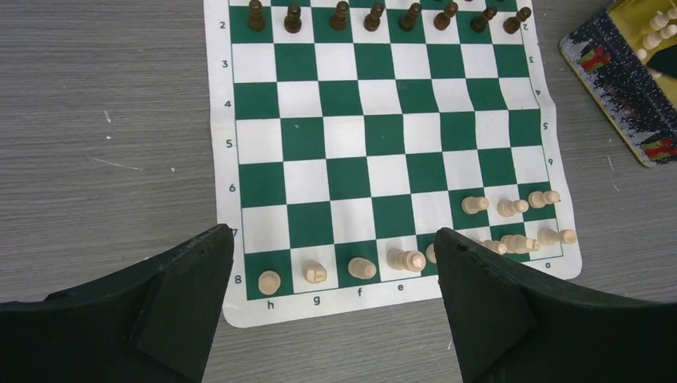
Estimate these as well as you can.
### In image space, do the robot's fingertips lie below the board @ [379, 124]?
Yes.

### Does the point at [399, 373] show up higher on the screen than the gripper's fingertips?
No.

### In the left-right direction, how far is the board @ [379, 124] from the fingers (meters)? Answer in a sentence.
Measured sideways from the fingers, the position of the board @ [379, 124] is 0.040 meters right.

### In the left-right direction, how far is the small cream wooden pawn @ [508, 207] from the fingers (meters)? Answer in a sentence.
Measured sideways from the fingers, the position of the small cream wooden pawn @ [508, 207] is 0.157 meters right.

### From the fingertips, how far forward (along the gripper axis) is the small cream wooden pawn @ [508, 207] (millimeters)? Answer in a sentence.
The approach depth from the fingertips to the small cream wooden pawn @ [508, 207] is about 108 millimeters.

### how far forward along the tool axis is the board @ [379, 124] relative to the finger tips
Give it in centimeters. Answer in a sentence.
In the gripper's forward direction, the gap from the tips to the board @ [379, 124] measures 16.8 centimeters.

